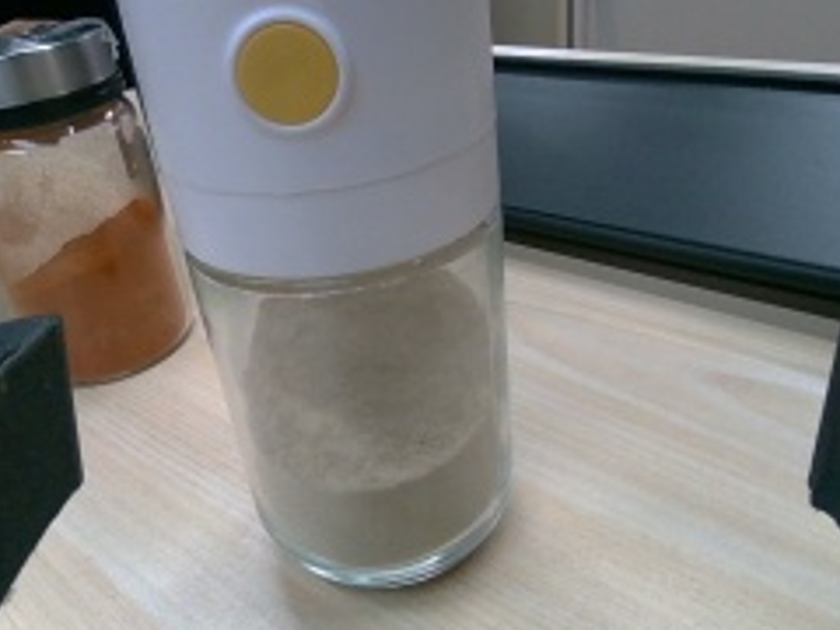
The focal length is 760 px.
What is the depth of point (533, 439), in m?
0.21
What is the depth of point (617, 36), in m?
1.67
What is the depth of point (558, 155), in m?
0.39
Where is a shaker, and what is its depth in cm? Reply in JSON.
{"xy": [348, 253], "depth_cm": 12.8}
